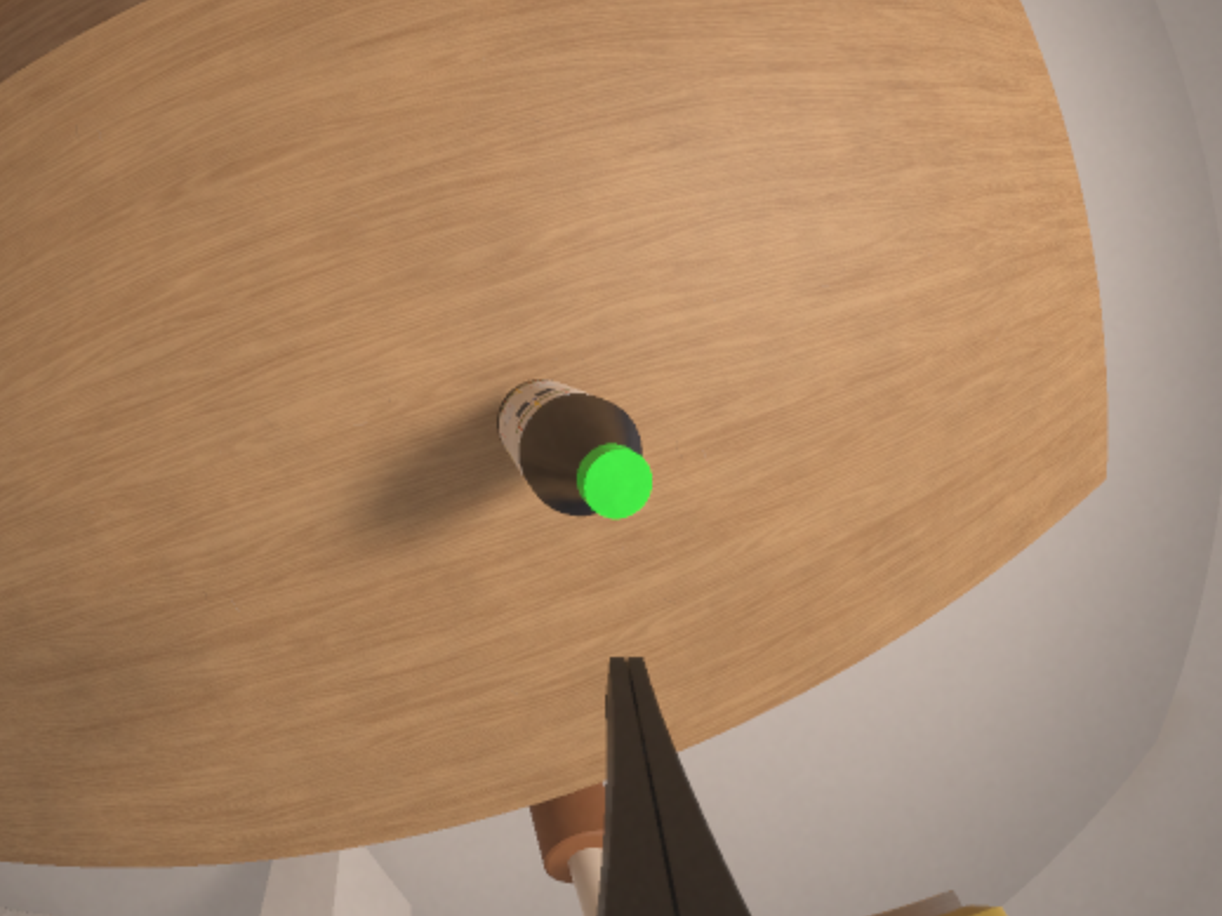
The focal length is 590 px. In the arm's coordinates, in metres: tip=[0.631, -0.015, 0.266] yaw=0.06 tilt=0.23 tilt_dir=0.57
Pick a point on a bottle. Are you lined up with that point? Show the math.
Bottle: at (568, 446)
Going straight down, the gripper lands at: (497, 452)
Gap right in the picture ≈ 0.016 m
Gap up in the picture ≈ 0.034 m
Picture right, in the arm's axes = (cos(yaw), sin(yaw)) = (cos(0.06), sin(0.06)) = (0.998, 0.060)
Picture up, in the arm's axes = (-sin(yaw), cos(yaw)) = (-0.060, 0.998)
Move = gap right * picture right + gap up * picture up = 0.016 * (0.998, 0.060) + 0.034 * (-0.060, 0.998) = (0.014, 0.035) m
Goal = tip + move = (0.631, -0.015) + (0.014, 0.035) = (0.645, 0.020) m
Length of the move = sqrt(0.014^2 + 0.035^2) = 0.038 m
Lined up (within 0.02 m)? 0.038 >= 0.02, so no
